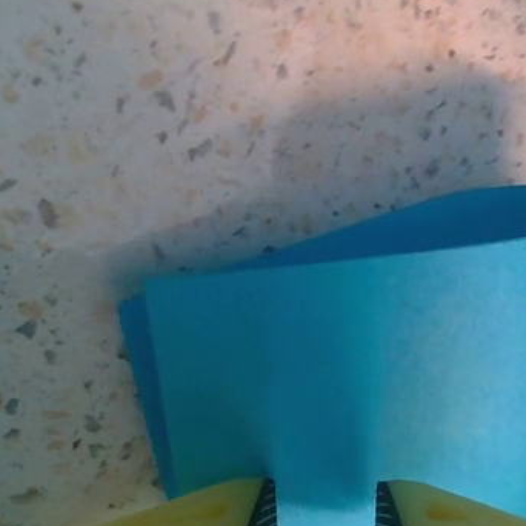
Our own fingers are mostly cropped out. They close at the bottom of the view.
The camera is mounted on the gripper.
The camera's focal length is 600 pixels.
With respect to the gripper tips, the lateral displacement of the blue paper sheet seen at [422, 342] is 15 millimetres right.
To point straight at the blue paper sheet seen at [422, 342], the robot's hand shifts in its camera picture up.
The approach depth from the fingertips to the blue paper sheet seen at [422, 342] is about 14 millimetres.
